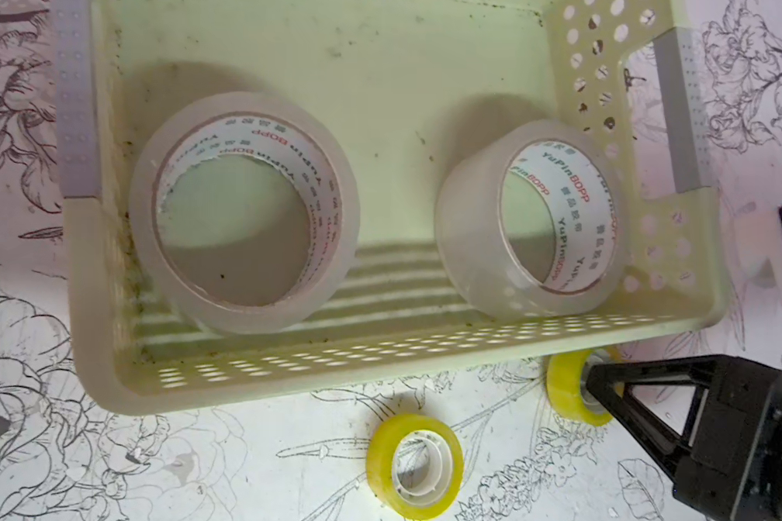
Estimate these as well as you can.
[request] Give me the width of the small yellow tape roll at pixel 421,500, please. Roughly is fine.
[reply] Width-wise, the small yellow tape roll at pixel 421,500 comes in at 5 cm.
